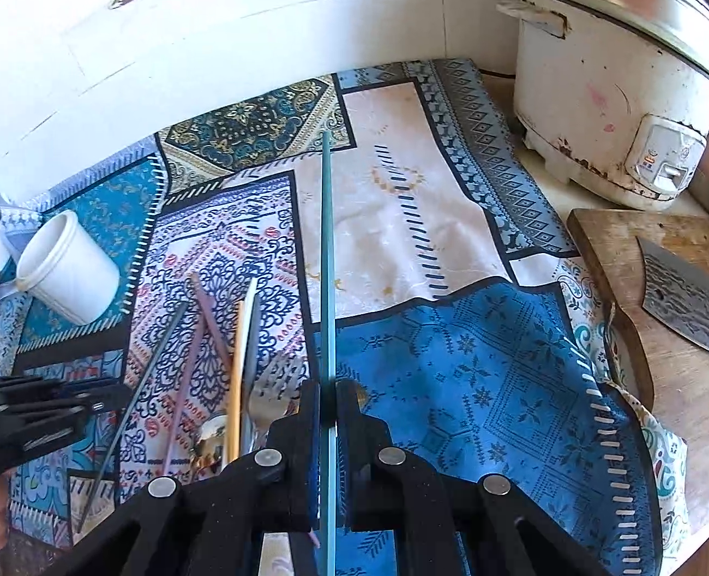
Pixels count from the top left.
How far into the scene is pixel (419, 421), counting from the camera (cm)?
19.3 centimetres.

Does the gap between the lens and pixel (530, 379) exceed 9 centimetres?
yes

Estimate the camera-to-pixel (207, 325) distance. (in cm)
Somewhere near 24.9 centimetres.

